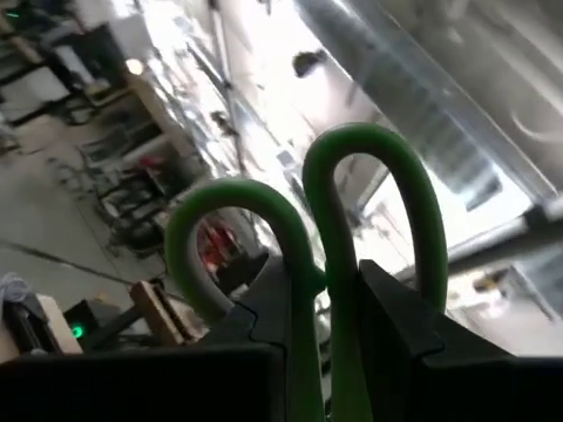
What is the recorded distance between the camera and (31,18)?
3.453 meters

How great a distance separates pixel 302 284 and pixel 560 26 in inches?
76.56

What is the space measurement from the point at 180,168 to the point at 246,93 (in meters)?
1.518

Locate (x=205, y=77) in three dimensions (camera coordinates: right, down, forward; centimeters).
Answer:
(-90.6, -160.3, 462.5)

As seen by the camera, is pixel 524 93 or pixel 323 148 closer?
pixel 323 148

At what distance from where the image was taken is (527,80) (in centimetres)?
166.7

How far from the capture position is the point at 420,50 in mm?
2045

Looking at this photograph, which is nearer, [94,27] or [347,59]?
[347,59]

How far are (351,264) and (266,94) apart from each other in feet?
12.921

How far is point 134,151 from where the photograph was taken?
4.880 meters

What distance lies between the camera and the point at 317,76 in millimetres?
3110

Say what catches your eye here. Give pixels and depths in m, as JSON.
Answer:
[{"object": "handles", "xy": [311, 292], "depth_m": 0.096}]

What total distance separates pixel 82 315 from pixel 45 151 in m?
3.325

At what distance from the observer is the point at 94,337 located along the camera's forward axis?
5.679 feet

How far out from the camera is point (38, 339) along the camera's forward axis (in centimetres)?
63.8

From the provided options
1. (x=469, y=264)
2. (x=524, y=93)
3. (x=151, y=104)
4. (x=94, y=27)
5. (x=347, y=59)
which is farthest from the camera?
(x=151, y=104)

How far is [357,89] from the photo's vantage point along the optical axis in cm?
281.4

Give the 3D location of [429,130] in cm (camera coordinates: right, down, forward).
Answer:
(88.1, -47.7, 221.3)
